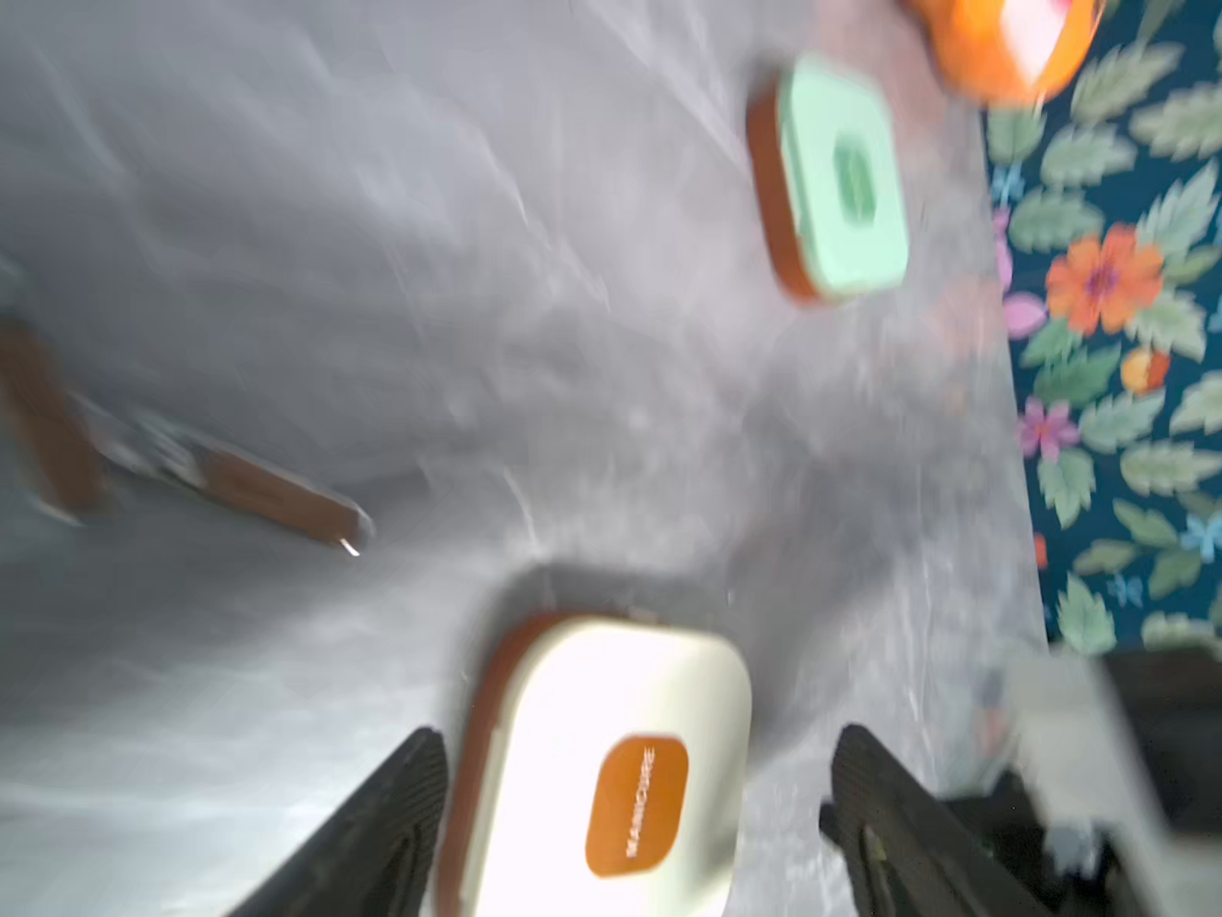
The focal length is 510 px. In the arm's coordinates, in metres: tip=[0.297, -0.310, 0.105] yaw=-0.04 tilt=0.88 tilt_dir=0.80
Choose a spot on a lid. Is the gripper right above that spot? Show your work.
Lid: at (839, 157)
Where the gripper would land: (475, 664)
Error right in the image ≈ 0.171 m
Error up in the image ≈ 0.225 m
Image right, in the arm's axes = (cos(yaw), sin(yaw)) = (cos(-0.04), sin(-0.04)) = (0.999, -0.040)
Image up, in the arm's axes = (-sin(yaw), cos(yaw)) = (0.040, 0.999)
Move = error right × image right + error up × image up = 0.171 × (0.999, -0.040) + 0.225 × (0.040, 0.999) = (0.180, 0.218) m
Target = tip + move = (0.297, -0.310) + (0.180, 0.218) = (0.477, -0.092) m
Length of the move = √(0.180² + 0.218²) = 0.283 m
Lined up (within 0.02 m)? 0.283 ≥ 0.02, so no
